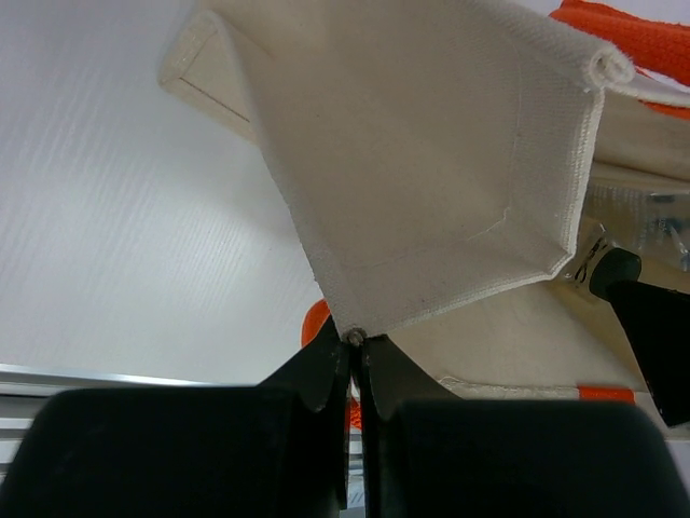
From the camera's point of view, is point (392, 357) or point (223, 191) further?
point (223, 191)

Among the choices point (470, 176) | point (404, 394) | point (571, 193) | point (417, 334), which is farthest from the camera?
point (417, 334)

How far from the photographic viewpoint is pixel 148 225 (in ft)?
0.90

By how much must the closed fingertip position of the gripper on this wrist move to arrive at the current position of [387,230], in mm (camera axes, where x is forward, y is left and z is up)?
(1, -12, 30)

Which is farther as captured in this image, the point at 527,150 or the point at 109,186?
the point at 109,186

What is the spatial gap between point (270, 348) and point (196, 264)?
108mm

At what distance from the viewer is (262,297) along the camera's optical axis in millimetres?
344

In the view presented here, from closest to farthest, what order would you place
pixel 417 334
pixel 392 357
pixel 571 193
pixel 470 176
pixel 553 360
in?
pixel 392 357 → pixel 571 193 → pixel 470 176 → pixel 417 334 → pixel 553 360

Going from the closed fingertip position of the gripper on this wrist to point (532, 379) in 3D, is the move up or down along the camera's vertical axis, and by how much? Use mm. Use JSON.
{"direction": "down", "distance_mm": 49}

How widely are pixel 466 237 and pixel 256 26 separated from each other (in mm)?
176

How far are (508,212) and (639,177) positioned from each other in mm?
207

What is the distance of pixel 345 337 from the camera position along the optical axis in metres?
0.11

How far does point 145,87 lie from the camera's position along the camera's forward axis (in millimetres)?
240

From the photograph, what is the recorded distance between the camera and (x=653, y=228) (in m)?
0.29

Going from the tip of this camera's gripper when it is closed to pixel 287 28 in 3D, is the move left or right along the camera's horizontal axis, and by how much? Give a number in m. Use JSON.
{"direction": "left", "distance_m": 0.036}

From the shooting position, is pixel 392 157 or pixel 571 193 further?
pixel 392 157

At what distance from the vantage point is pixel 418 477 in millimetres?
31

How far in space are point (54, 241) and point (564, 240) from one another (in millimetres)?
273

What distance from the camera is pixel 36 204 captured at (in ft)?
0.78

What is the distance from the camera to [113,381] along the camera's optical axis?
0.30 meters

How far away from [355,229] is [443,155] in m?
0.05

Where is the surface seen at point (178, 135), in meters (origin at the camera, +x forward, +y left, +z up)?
(0.260, 0.107, 0.077)

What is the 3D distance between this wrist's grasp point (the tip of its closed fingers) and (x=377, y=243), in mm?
27

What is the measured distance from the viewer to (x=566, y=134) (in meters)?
0.11

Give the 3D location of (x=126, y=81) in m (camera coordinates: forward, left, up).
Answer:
(0.235, 0.126, 0.100)

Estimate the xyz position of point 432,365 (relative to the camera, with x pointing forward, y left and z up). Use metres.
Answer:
(0.215, -0.042, -0.054)

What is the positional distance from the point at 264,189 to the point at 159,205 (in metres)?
0.07
